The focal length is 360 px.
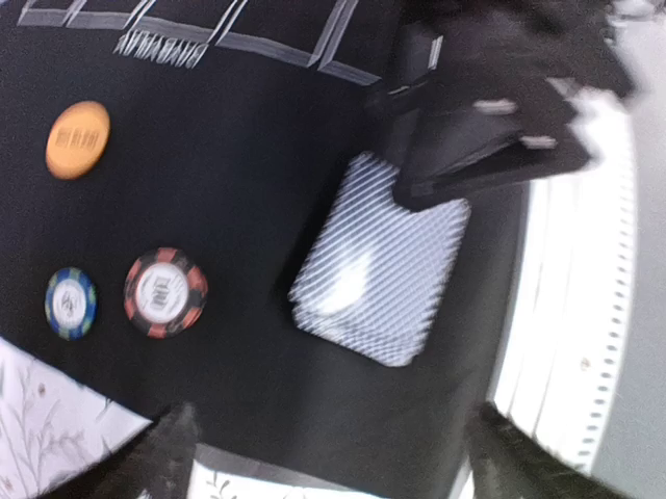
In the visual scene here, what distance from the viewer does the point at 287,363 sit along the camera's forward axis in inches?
7.31

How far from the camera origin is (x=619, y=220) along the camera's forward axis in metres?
0.23

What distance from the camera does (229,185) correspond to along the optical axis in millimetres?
197

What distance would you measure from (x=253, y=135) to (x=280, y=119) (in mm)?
20

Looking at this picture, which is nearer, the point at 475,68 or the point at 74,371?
the point at 475,68

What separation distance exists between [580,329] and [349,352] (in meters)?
0.18

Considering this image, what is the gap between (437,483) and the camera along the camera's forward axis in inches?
6.77

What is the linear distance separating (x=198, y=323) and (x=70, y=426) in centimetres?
11.8

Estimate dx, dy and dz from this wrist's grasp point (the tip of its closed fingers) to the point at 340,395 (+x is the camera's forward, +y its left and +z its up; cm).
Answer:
(9.1, -0.6, -3.2)

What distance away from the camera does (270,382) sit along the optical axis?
183 millimetres

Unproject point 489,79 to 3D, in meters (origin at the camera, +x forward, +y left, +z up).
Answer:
(0.077, -0.041, 0.042)

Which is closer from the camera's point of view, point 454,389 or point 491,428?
point 491,428

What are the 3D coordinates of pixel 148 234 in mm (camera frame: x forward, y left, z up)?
(186, 105, 6)

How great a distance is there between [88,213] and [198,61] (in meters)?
0.12

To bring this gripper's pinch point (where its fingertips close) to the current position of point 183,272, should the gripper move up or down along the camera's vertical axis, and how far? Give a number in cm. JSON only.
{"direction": "up", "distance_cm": 3.9}

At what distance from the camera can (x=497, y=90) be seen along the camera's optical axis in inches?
3.12

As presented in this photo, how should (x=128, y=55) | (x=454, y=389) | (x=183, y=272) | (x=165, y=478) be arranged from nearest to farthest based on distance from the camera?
(x=165, y=478)
(x=183, y=272)
(x=454, y=389)
(x=128, y=55)

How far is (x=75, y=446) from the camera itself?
0.16m

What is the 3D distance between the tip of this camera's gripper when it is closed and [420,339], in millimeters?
96

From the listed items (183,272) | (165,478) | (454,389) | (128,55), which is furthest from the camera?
(128,55)

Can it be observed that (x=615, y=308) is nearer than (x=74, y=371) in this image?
No

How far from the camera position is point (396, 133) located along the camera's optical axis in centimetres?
21.6

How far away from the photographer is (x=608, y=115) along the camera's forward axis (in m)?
0.25

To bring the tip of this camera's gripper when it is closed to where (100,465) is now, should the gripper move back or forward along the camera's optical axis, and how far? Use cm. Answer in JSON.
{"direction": "back", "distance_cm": 3.9}

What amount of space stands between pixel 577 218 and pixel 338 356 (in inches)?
8.12

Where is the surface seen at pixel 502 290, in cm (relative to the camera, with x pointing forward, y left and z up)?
(19.5, -10.3, -2.7)

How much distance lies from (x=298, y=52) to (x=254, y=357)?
196 millimetres
